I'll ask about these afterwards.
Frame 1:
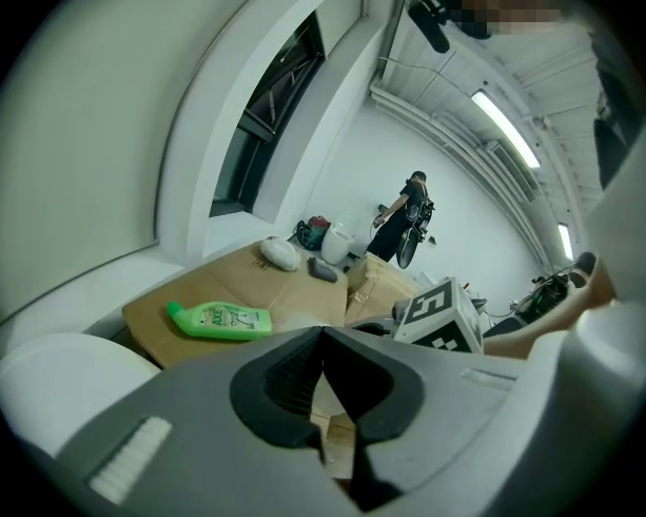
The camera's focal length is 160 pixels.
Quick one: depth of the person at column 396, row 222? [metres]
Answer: Approx. 1.77 m.
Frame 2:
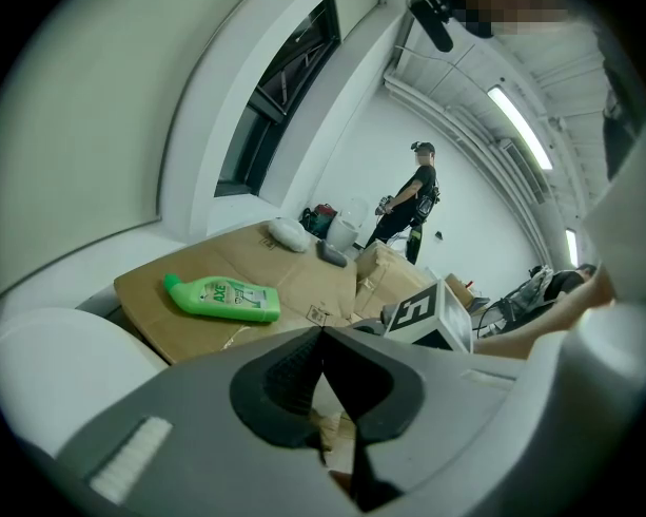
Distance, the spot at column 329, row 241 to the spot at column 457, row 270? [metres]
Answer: Approx. 2.79 m.
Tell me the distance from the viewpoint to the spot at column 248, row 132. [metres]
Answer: Approx. 0.97 m.
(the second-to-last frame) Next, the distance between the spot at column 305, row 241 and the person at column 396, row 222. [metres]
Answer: Approx. 1.34 m.
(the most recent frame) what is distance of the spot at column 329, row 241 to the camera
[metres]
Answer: Approx. 2.27 m.
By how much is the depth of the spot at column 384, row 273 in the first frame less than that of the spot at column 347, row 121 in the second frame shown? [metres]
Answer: 0.59 m.
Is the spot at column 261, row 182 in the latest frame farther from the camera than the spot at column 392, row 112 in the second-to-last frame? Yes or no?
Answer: No.
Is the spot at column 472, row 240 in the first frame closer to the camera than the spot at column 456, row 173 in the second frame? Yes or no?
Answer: No.
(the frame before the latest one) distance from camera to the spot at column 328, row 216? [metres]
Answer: Approx. 2.63 m.
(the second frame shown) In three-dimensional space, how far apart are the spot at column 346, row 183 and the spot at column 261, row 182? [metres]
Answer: Approx. 1.60 m.
